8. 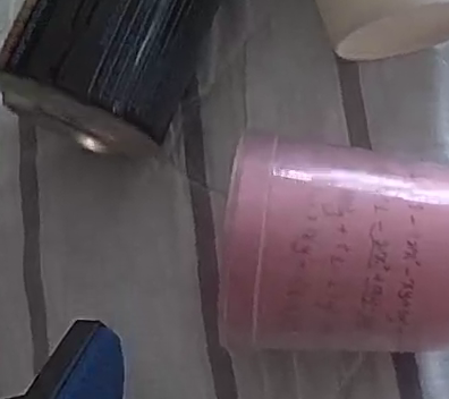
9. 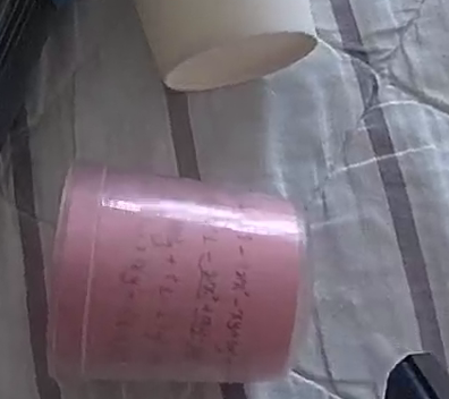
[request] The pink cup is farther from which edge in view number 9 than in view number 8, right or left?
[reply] Right
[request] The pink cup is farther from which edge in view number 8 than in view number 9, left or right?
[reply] Left
